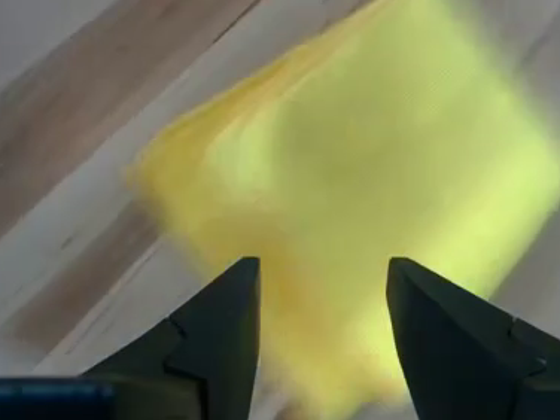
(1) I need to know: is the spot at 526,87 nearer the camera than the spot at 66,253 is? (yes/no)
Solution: no
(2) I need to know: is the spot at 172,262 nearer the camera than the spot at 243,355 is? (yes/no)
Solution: no
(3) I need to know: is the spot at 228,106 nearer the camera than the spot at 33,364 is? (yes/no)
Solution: no
